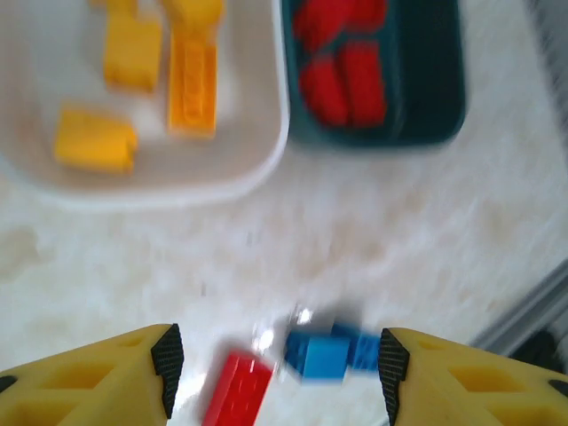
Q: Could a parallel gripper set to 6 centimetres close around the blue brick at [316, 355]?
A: Yes
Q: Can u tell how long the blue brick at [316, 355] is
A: close to 49 millimetres
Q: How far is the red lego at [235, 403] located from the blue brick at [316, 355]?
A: Straight line: 69 millimetres.
